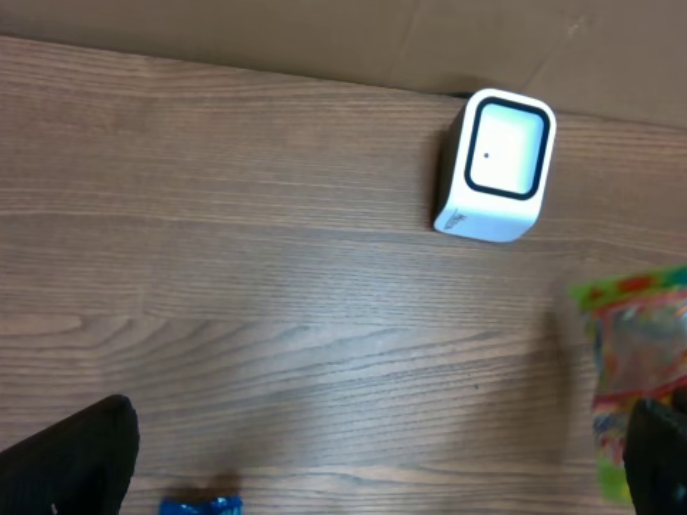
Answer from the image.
In camera coordinates, pixel (x=497, y=49) has a depth of 435 mm.
In camera coordinates, pixel (x=108, y=45) has a depth of 454 mm.
In camera coordinates, pixel (x=606, y=206) has a depth of 498 mm.
